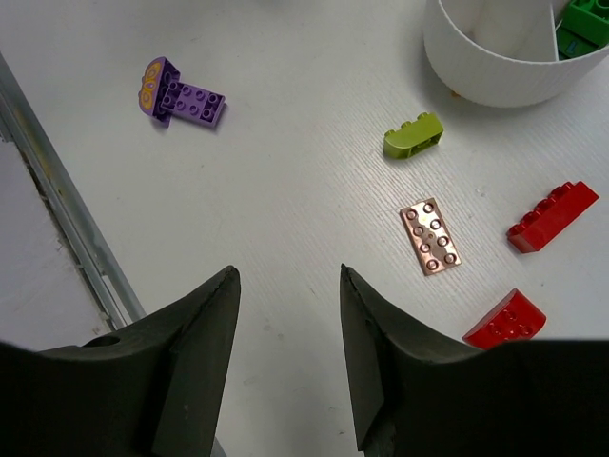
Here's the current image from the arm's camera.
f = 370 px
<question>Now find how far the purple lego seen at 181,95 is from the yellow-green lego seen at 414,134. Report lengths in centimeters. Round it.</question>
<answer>24 cm</answer>
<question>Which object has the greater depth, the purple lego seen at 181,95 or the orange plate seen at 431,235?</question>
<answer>The purple lego</answer>
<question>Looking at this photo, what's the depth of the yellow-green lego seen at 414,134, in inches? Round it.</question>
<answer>13 in</answer>
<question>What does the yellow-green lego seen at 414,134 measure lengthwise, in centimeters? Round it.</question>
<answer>5 cm</answer>
